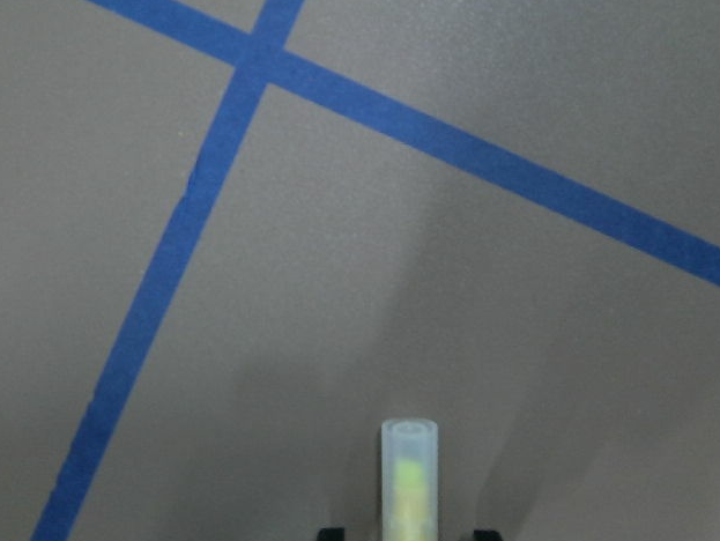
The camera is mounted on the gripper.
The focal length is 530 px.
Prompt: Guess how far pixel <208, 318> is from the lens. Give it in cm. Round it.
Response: It's 16 centimeters away.

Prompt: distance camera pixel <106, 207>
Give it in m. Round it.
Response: Somewhere near 0.15 meters.

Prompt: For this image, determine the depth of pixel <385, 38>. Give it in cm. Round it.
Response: Approximately 15 centimeters.

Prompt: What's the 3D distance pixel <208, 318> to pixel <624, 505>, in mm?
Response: roughly 135 millimeters

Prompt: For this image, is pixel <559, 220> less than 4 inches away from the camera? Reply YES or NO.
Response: NO.

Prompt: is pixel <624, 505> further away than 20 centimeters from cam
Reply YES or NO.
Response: NO.

